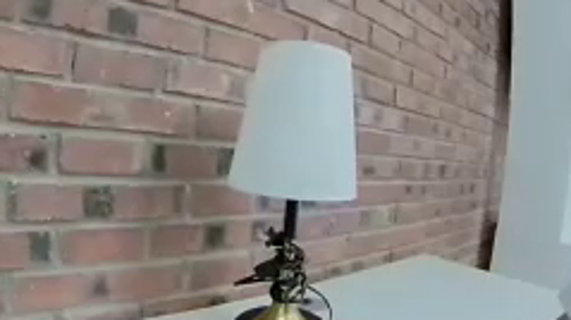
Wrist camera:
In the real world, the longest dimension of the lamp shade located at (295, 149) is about 17.6 cm.
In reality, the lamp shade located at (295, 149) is 12.2 cm wide.
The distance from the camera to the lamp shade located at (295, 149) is 38.2 cm.
